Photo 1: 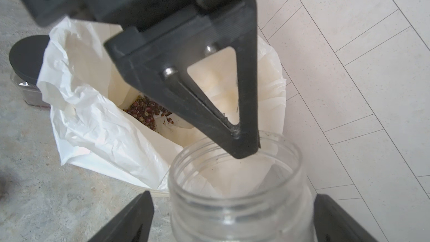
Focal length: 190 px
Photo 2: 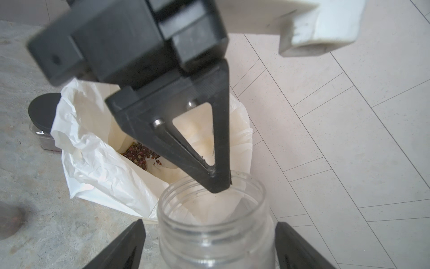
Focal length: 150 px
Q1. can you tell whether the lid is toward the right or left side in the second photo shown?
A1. Left.

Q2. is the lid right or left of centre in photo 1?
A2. Left.

